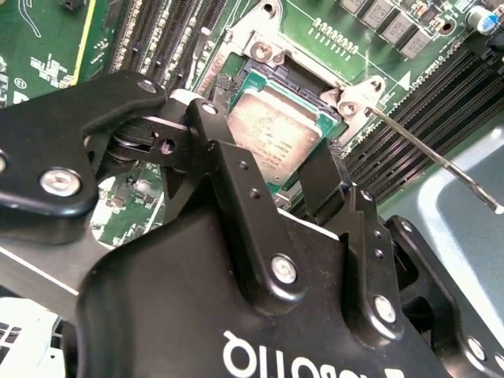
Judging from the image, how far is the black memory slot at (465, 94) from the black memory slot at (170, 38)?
About 12.9 centimetres
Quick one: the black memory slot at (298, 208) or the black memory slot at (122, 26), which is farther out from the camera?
The black memory slot at (298, 208)
